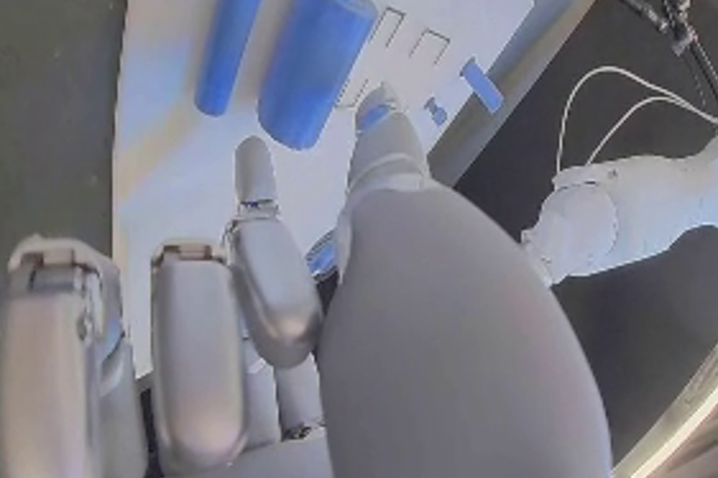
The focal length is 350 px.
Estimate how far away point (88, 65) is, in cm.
9.5
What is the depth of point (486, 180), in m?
0.754
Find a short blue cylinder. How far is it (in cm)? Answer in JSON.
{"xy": [323, 34], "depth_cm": 12.2}
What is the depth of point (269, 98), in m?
0.145
